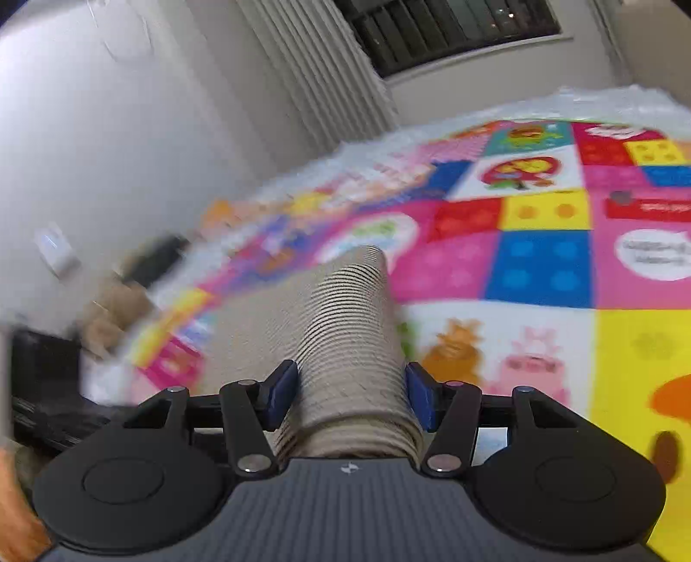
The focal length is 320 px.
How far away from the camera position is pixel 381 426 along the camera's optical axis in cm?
10.6

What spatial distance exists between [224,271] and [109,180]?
3.374 ft

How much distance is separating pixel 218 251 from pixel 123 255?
0.701 m

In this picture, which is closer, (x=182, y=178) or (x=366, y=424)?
(x=366, y=424)

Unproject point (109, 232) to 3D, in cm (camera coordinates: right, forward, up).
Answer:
(-104.0, 109.9, 25.8)

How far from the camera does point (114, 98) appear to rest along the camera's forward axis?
1.035 m

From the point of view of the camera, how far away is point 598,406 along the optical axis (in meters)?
0.132

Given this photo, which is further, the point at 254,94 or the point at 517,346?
the point at 254,94

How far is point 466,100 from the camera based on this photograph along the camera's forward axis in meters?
1.669

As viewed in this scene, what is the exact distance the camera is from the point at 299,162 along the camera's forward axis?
2.108 m

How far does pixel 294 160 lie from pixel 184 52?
1.079 metres

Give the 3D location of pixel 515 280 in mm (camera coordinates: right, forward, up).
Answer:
(137, 242, 10)

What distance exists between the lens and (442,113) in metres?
1.787

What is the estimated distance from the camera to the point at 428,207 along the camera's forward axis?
1.362ft

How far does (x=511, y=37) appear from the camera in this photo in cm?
129.6

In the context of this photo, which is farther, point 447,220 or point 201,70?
point 201,70

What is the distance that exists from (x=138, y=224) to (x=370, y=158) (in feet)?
3.497

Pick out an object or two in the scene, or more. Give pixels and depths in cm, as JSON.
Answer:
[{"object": "mat", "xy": [540, 268], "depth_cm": 23.7}]
